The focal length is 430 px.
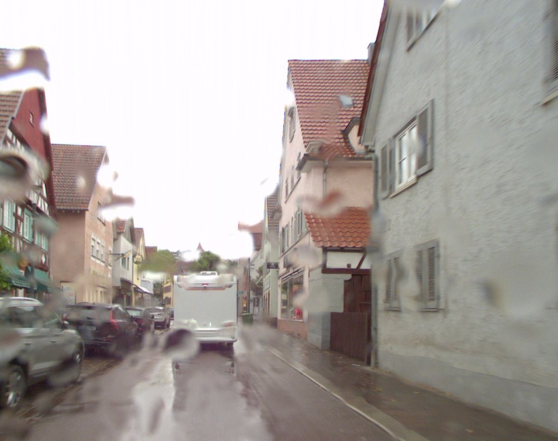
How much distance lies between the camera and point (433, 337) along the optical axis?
8053 mm

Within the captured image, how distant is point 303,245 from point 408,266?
1118cm

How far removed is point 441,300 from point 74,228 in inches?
929

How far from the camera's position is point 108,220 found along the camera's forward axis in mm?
32840

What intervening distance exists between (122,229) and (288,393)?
31.8 metres

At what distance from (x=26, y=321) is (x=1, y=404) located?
3.63ft

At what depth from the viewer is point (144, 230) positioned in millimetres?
48136

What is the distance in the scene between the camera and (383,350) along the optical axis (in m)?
9.93

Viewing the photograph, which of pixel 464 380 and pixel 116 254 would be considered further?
pixel 116 254

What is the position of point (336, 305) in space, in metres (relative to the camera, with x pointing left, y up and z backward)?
(-1.92, -2.98, -15.43)

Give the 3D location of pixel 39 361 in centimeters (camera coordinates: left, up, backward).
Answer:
(389, -220, -614)

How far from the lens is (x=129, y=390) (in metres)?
6.90

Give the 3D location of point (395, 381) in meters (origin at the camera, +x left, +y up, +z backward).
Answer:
(-2.20, -3.06, -8.38)

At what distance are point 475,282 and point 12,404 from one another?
6.88 meters

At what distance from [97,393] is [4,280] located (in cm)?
901

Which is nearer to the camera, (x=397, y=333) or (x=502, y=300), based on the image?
(x=502, y=300)

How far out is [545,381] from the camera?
219 inches

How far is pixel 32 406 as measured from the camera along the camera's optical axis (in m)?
4.87

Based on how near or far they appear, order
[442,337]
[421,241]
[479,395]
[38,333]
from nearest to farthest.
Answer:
[38,333] → [479,395] → [442,337] → [421,241]

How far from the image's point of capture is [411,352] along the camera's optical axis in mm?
8727

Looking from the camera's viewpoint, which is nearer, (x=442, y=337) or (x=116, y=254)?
(x=442, y=337)

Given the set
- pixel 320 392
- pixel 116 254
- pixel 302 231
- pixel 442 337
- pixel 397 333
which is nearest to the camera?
pixel 320 392

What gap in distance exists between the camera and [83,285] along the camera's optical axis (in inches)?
985
